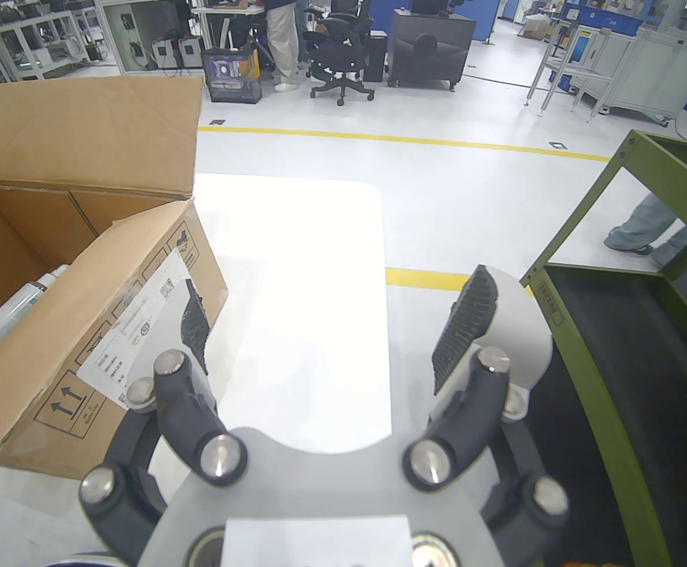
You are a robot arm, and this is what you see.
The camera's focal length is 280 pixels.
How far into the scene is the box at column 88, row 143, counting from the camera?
Roughly 0.24 m
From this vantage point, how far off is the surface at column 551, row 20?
Roughly 4.03 m
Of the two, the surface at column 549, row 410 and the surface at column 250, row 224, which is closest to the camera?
The surface at column 250, row 224
